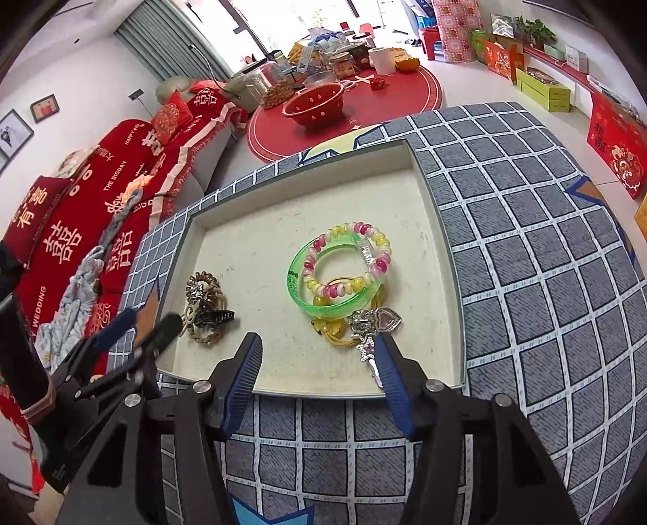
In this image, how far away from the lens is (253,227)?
0.281m

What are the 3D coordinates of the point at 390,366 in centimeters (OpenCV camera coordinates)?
(2.9, 3.5, 9.1)

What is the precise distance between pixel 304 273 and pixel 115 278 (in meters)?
1.025

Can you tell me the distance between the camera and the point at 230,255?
0.277 m

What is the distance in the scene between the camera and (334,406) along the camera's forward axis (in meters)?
0.158

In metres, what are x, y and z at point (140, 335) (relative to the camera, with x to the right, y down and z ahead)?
(-0.274, 0.093, 0.309)

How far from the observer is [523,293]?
0.131 metres

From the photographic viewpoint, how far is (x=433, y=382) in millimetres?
74

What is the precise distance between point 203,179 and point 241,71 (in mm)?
1814

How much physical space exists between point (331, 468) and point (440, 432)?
0.413 feet

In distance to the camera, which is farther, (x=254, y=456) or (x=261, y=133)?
(x=261, y=133)

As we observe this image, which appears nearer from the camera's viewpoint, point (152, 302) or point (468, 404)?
point (468, 404)

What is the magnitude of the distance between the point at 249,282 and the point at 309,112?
49.0 centimetres

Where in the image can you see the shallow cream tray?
[441, 259]

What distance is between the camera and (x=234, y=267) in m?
0.264

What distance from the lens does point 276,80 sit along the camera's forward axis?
900 millimetres

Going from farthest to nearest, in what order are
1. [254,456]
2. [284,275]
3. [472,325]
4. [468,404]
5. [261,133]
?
[261,133] > [284,275] > [254,456] > [472,325] > [468,404]

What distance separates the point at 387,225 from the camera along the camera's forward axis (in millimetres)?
205
